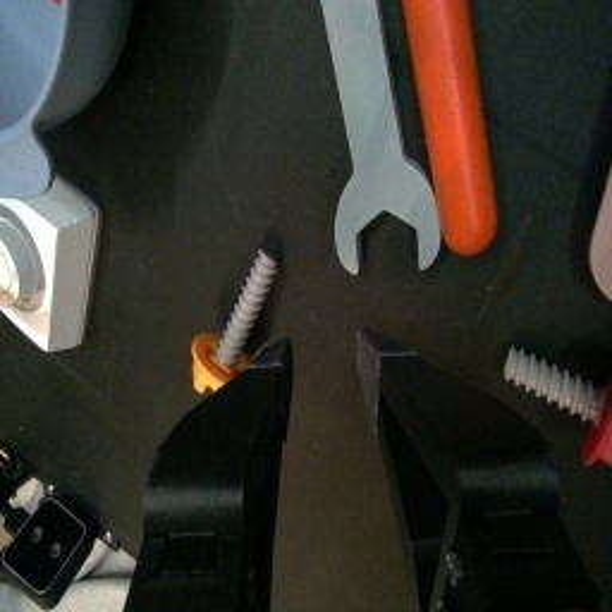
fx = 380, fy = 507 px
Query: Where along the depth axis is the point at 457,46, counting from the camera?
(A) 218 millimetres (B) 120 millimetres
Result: B
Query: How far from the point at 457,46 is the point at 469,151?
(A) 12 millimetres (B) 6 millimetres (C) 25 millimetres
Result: C
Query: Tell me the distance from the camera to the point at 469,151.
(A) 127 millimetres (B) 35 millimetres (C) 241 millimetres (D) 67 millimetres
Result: A
